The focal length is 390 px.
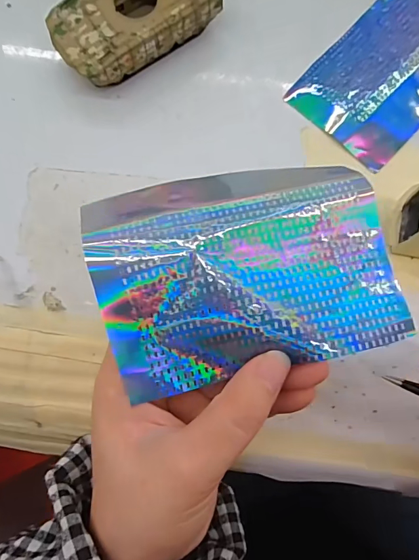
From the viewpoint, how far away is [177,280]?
159 mm

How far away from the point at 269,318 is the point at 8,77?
0.764 feet

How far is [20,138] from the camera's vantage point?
25.3 cm

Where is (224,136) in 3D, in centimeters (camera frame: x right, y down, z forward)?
(0.9, -8.7, 25.4)

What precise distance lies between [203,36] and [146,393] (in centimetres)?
23.0

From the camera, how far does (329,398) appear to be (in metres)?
0.210

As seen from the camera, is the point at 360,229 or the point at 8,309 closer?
the point at 360,229

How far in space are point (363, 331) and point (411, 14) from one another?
9.05 inches

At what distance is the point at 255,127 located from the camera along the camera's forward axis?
0.255m

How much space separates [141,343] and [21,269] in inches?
4.41

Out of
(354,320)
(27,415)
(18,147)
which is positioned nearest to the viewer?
(354,320)

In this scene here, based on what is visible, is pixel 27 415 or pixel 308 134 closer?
pixel 27 415

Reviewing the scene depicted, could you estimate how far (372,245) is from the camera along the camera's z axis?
0.552 ft

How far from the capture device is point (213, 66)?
0.870 feet

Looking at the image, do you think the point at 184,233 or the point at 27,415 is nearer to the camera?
the point at 184,233

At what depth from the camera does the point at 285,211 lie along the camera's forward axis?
0.169 meters

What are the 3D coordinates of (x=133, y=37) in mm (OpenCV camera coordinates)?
(-42, -134, 239)

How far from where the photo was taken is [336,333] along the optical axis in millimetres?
153

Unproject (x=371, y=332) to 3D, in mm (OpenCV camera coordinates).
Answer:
(64, 21, 154)

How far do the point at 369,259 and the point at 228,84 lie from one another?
0.520ft

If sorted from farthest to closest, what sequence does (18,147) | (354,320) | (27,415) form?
1. (18,147)
2. (27,415)
3. (354,320)

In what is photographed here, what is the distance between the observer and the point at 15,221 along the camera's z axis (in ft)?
0.777
